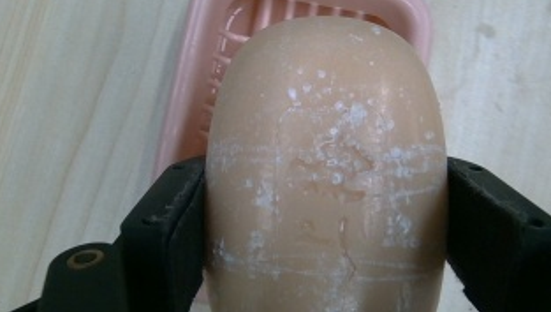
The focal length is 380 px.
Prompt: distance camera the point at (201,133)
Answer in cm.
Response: 13.9cm

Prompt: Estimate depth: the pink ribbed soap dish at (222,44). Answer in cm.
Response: 14.0cm

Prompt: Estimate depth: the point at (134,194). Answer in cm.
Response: 16.3cm

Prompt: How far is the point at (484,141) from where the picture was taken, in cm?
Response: 15.8cm

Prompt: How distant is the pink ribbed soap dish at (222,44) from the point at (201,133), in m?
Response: 0.033m

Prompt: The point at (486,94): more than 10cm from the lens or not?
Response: Yes

